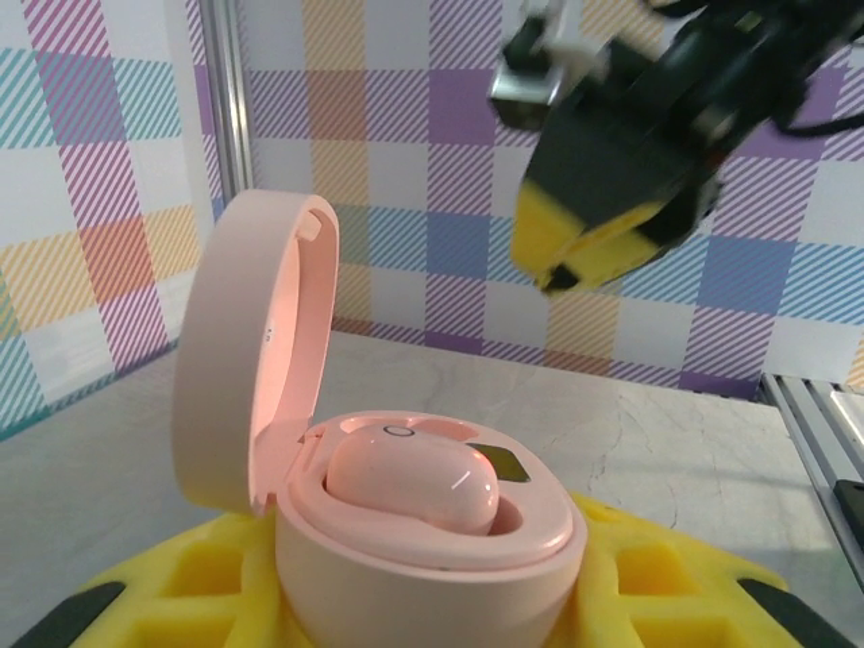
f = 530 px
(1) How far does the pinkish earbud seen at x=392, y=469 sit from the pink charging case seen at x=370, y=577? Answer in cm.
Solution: 1.6
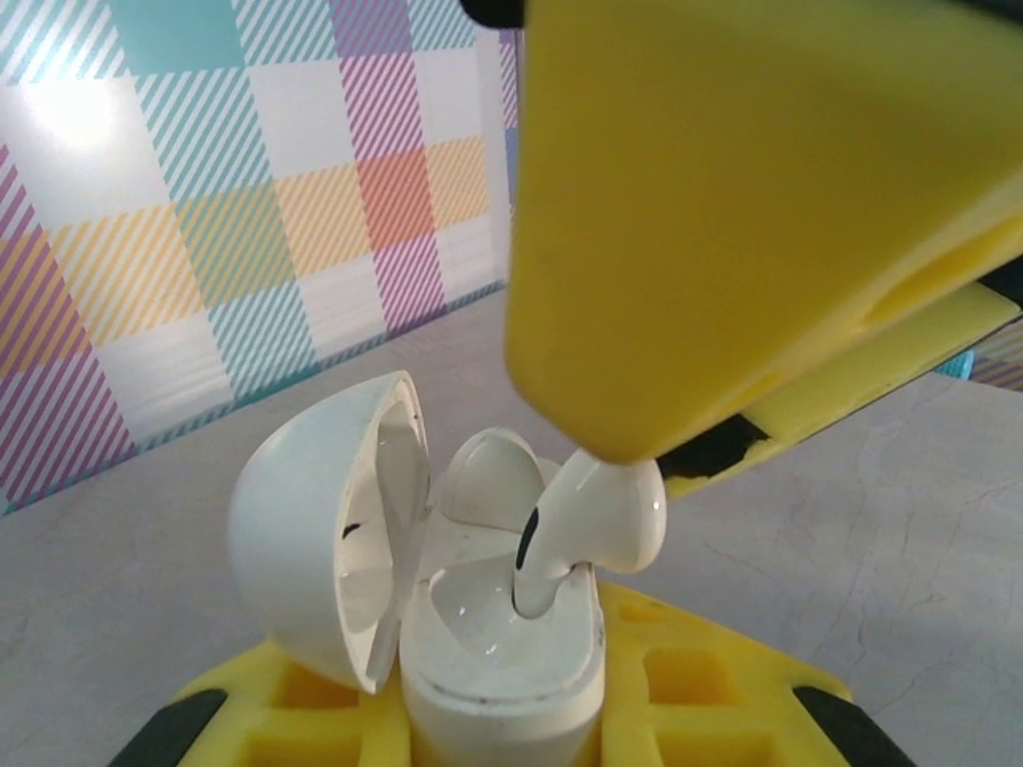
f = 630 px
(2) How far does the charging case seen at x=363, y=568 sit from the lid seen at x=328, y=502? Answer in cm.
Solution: 1.2
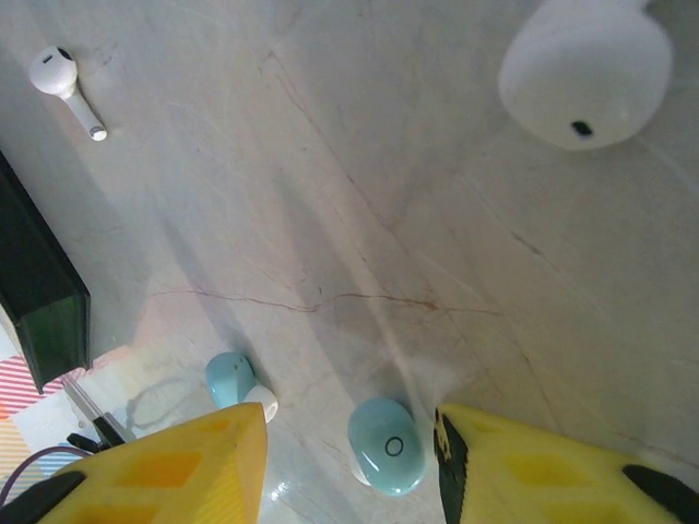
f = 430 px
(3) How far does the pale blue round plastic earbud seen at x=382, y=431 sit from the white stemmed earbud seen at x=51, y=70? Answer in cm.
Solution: 15.8
